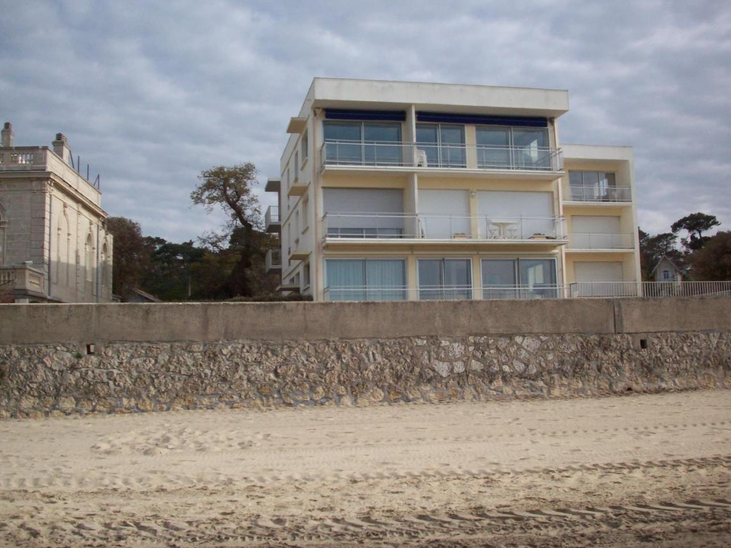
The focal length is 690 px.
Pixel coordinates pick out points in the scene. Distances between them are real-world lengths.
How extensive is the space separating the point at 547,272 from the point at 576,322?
51.8 ft

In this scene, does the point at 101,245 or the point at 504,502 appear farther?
the point at 101,245

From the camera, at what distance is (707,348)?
13791 mm

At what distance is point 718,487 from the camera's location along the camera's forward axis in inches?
274

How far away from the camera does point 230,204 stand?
119 feet

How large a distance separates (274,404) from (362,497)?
5.19 meters

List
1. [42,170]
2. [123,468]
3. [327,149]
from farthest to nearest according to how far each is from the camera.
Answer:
[42,170] → [327,149] → [123,468]

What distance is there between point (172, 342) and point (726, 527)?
8.76 m

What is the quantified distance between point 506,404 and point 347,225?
15.7m

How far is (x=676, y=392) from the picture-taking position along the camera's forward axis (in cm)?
1328

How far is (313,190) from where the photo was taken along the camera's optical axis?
27382 mm

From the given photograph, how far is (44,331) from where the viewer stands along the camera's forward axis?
11473 millimetres

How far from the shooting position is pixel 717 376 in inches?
538

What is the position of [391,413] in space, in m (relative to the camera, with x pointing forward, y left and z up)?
(11.07, -0.42, -2.25)

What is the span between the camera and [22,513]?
619 centimetres

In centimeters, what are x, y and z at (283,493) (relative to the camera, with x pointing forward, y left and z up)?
(687, 82, -220)

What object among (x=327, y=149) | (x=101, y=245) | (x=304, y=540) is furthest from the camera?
(x=101, y=245)

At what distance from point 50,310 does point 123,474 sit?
4988 mm

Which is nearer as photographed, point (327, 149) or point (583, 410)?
point (583, 410)

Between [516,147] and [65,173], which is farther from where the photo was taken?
[65,173]

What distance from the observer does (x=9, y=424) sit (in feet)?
34.8

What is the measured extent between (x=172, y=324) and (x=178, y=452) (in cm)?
357

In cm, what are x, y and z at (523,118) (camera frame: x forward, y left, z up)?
(2930, -666, 657)
